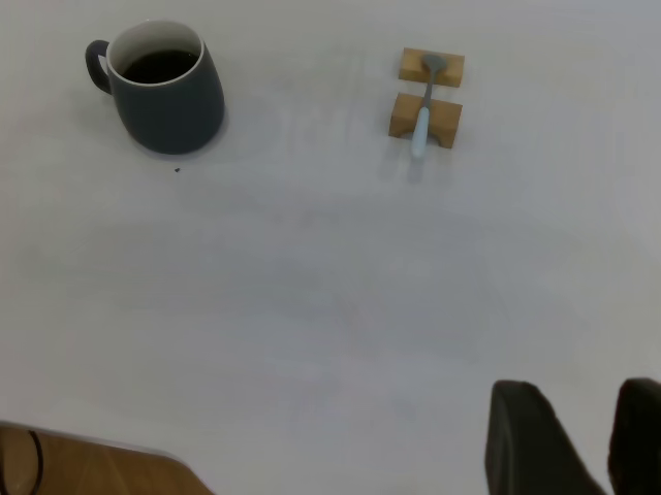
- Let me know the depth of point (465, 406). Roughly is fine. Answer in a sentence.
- In camera coordinates, point (465, 406) has a depth of 456 millimetres.
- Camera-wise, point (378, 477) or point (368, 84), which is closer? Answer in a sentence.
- In the depth comparison of point (378, 477) and point (368, 84), the closer one is point (378, 477).
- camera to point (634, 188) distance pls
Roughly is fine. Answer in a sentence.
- Along the camera's viewing axis, point (634, 188) is 551 millimetres out.
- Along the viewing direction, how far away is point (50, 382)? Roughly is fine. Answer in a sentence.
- Point (50, 382) lies at roughly 467 millimetres from the camera.
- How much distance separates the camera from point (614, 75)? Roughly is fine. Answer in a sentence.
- In this image, the depth of point (614, 75) is roughly 617 millimetres.
